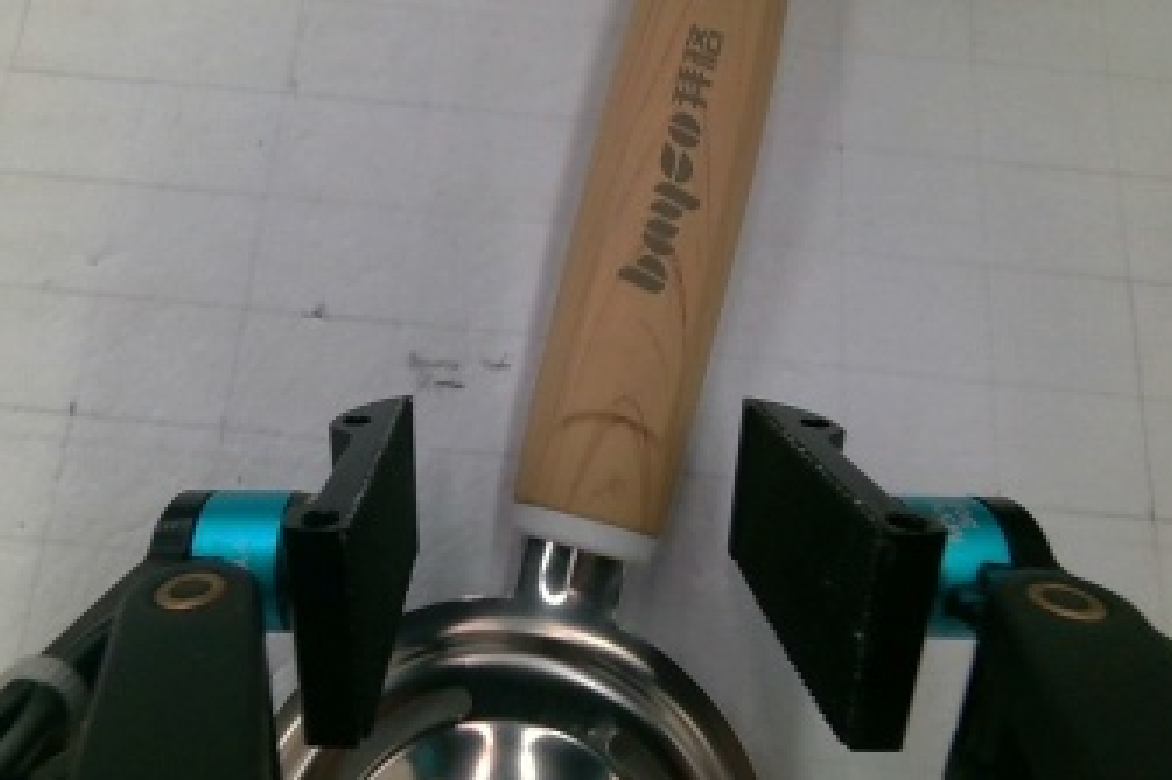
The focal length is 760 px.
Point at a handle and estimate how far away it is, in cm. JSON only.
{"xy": [655, 236], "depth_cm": 10.2}
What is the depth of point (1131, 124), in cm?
13.1
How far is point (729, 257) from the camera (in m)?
0.11
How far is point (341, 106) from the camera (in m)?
0.13
